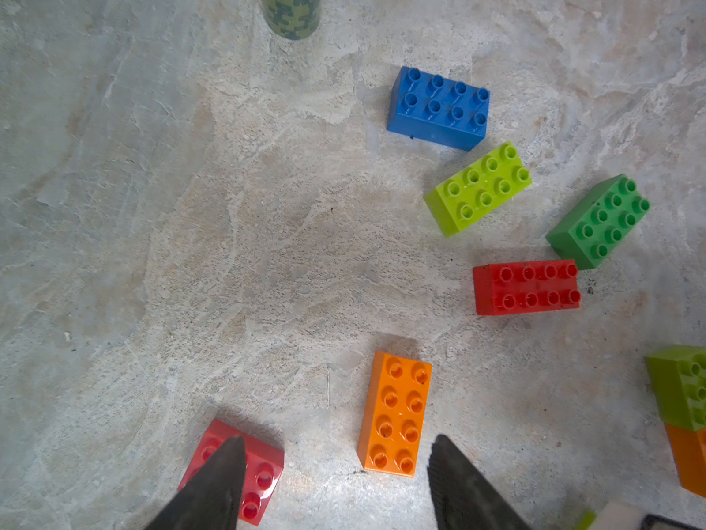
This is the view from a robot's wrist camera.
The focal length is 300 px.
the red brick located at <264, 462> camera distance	15 cm.
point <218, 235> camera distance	18 cm.
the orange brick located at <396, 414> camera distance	17 cm.
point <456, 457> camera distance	8 cm.
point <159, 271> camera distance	17 cm.
